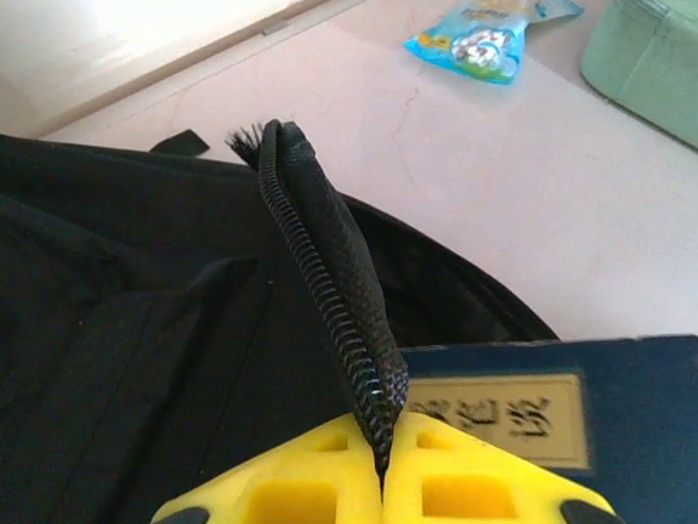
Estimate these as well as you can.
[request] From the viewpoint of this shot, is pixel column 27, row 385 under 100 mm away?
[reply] No
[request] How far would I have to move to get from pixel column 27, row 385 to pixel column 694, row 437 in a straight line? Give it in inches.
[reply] 10.3 in
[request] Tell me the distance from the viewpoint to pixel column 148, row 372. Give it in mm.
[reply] 259 mm
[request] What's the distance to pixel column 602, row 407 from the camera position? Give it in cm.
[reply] 18.2 cm
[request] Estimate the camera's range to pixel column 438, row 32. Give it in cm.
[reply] 45.2 cm
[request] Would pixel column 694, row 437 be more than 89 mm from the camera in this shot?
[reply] Yes
